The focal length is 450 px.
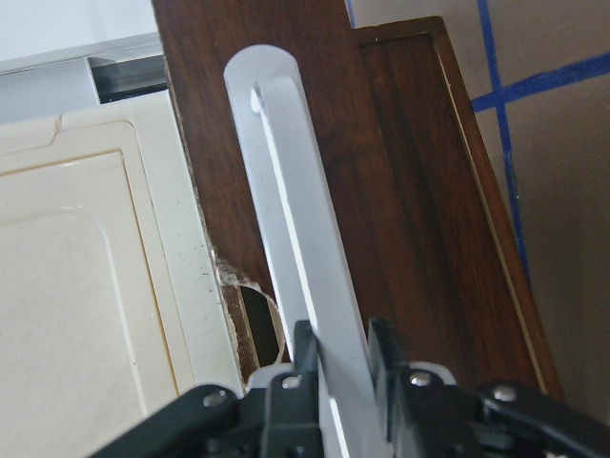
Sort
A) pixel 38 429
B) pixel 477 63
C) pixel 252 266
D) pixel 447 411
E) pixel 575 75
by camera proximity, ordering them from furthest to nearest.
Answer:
pixel 477 63
pixel 38 429
pixel 575 75
pixel 252 266
pixel 447 411

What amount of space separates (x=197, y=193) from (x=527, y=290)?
245 millimetres

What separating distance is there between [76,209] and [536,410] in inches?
11.15

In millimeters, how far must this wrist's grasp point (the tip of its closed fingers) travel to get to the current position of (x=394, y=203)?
64

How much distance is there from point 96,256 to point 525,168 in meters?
0.28

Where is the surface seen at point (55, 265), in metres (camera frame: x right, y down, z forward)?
(-0.163, 0.024, 0.283)

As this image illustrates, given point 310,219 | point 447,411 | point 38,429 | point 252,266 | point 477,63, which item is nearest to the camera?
point 447,411

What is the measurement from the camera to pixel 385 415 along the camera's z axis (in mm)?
116

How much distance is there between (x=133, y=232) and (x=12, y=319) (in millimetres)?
89

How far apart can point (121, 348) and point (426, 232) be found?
21.4 centimetres

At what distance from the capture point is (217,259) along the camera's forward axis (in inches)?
6.71

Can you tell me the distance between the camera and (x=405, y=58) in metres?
0.32

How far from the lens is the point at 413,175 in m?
0.31

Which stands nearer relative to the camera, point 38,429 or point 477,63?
point 38,429

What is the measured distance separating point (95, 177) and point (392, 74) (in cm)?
21.5

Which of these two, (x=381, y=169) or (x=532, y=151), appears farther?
(x=532, y=151)

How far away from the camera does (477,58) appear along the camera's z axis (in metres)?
0.30

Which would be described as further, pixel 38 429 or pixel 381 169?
pixel 38 429

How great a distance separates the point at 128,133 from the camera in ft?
0.98

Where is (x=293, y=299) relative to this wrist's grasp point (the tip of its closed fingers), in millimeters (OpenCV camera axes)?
(-19, -13, 2)

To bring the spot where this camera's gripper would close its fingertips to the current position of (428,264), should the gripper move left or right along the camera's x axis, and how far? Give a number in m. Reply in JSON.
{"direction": "right", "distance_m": 0.068}

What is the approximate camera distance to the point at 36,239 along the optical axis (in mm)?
283

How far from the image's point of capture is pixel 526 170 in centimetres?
28.6

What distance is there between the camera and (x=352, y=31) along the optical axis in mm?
187

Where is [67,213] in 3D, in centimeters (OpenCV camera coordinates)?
(-15.8, -0.9, 28.7)

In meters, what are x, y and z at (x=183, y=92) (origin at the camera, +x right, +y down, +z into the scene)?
(-0.051, -0.053, 0.174)

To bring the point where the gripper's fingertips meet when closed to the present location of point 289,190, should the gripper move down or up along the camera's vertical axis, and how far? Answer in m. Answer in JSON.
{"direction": "up", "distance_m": 0.050}
